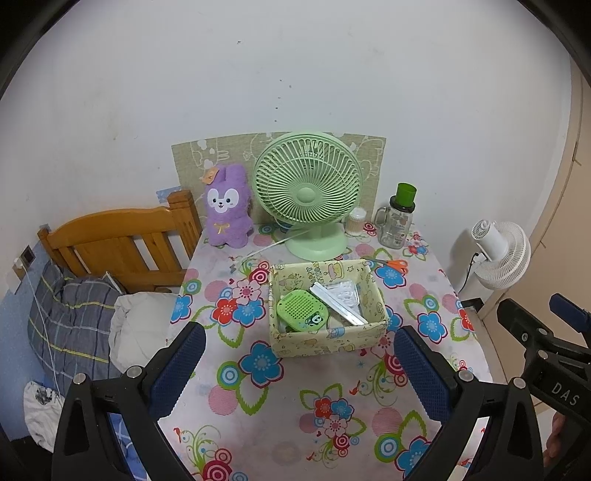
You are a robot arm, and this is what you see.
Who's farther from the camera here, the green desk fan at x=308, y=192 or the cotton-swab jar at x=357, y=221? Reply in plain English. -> Of the two, the green desk fan at x=308, y=192 and the cotton-swab jar at x=357, y=221, the farther is the cotton-swab jar.
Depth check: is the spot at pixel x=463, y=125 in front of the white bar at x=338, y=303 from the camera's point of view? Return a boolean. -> false
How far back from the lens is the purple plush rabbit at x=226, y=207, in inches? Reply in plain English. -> Looking through the camera, the purple plush rabbit at x=226, y=207 is about 21.9 inches away.
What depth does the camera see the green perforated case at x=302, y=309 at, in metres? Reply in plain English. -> The estimated depth of the green perforated case at x=302, y=309 from the camera is 0.398 metres.
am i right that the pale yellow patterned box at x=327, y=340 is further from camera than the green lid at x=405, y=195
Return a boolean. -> false
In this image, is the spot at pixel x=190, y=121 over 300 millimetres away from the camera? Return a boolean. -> true
